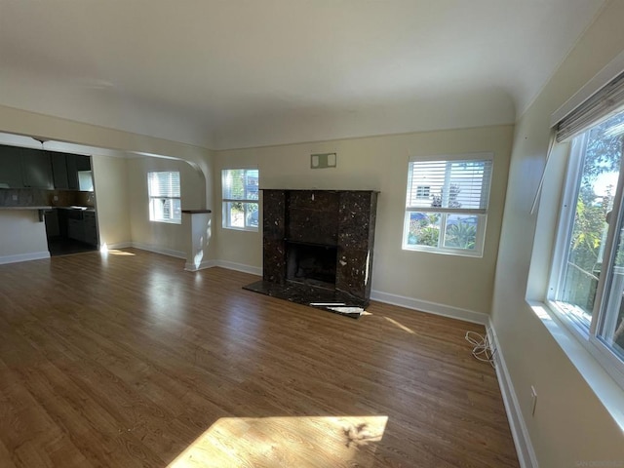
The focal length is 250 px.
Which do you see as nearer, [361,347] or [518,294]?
[518,294]

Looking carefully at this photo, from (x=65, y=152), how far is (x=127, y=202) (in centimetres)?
155

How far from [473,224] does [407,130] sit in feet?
4.63

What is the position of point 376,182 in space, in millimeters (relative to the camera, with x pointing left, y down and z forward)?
(-885, -699, 3455)

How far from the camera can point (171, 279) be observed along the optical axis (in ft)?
14.3

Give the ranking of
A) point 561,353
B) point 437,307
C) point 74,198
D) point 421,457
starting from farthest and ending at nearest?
point 74,198 > point 437,307 > point 421,457 > point 561,353

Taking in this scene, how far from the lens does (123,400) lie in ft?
5.83

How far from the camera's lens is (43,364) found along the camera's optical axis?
6.93 ft

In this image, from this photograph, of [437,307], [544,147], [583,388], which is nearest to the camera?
[583,388]

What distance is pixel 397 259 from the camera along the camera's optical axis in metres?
3.44

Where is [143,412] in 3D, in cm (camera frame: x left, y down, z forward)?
(112, 119, 168)

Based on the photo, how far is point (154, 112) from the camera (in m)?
3.73

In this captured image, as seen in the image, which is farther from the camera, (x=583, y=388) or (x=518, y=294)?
(x=518, y=294)

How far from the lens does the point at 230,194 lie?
16.2 ft

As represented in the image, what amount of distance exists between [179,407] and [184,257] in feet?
15.2

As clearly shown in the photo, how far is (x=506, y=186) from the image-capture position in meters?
2.77

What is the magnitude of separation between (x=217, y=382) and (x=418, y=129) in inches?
134

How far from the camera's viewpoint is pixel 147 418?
1.64m

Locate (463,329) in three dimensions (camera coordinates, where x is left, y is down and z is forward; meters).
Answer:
(-1.74, 1.09, 2.90)

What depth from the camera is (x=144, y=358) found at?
2234 millimetres

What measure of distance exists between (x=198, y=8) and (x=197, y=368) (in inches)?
103

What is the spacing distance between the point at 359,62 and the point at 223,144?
10.7ft
